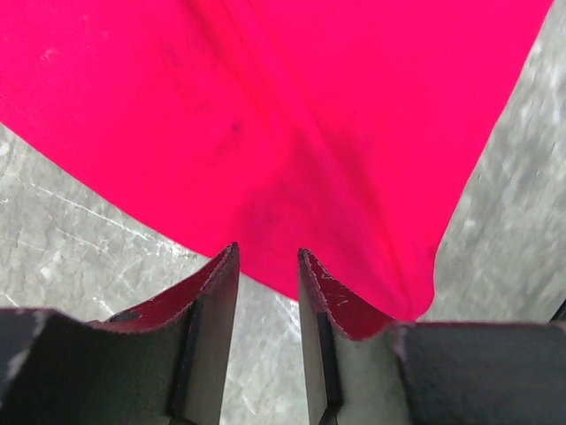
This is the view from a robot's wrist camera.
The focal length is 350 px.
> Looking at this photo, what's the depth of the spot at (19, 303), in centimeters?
Its depth is about 25.4 centimeters.
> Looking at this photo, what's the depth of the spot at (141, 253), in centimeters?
Its depth is about 25.3 centimeters.
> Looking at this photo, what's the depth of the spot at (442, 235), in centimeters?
Its depth is about 25.8 centimeters.
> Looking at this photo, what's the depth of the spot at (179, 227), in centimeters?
Its depth is about 25.0 centimeters.
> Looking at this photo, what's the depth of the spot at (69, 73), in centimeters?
Its depth is about 23.0 centimeters.
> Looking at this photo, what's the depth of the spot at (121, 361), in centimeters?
Its depth is about 4.9 centimeters.
